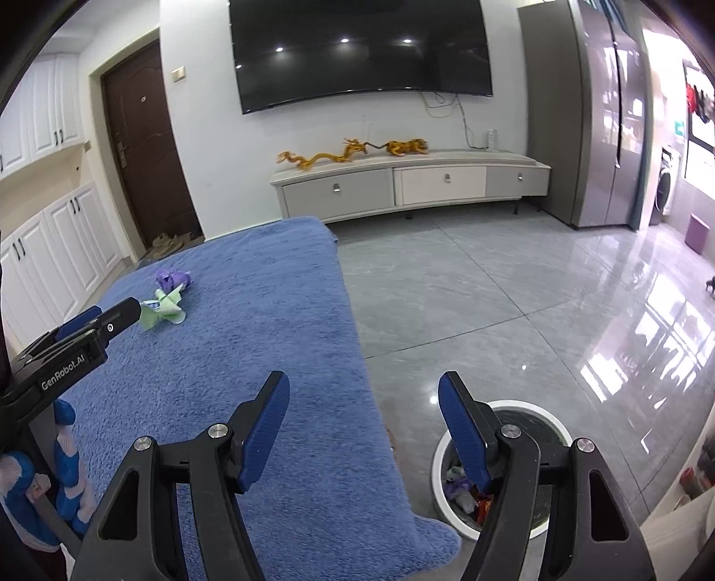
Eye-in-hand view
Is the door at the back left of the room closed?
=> Yes, the dark brown door is closed.
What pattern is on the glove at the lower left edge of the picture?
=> The glove has blue and white stripes.
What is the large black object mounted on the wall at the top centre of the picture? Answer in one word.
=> Television
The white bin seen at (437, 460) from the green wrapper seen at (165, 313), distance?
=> Around 45.2 cm.
